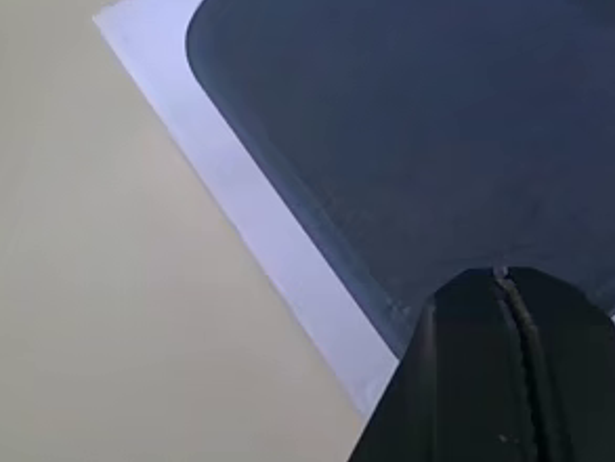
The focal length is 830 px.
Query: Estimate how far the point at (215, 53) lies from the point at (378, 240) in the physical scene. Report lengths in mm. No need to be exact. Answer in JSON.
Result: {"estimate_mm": 45}
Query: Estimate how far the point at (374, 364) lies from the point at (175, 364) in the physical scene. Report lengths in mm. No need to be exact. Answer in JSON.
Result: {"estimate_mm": 38}
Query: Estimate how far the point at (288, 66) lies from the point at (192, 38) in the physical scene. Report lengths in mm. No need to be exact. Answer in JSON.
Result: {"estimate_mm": 22}
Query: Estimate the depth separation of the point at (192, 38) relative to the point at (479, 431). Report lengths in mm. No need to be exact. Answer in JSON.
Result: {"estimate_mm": 74}
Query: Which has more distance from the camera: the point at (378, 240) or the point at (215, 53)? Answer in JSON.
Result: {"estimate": "point at (215, 53)"}
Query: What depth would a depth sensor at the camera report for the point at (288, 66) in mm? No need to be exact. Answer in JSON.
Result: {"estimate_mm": 125}
